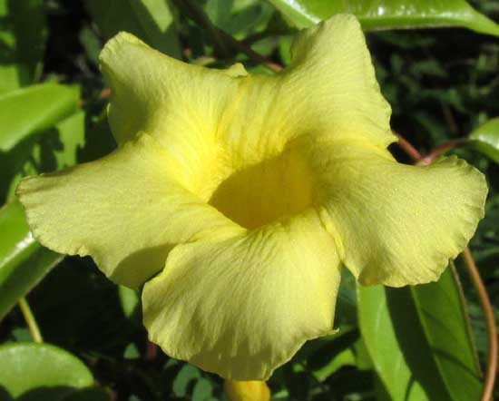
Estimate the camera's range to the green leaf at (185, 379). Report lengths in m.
0.193 m
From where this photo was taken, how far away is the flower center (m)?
0.185 m
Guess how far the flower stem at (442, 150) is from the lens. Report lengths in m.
0.203 m
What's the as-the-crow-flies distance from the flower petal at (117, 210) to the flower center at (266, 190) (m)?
0.033 m
